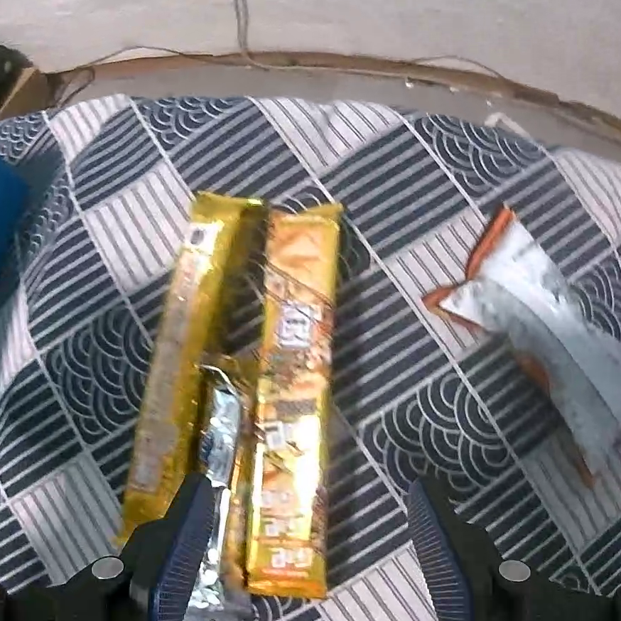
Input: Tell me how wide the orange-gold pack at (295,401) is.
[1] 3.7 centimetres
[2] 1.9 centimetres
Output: [1] 3.7 centimetres
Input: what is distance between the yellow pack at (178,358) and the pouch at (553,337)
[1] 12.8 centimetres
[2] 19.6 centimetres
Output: [2] 19.6 centimetres
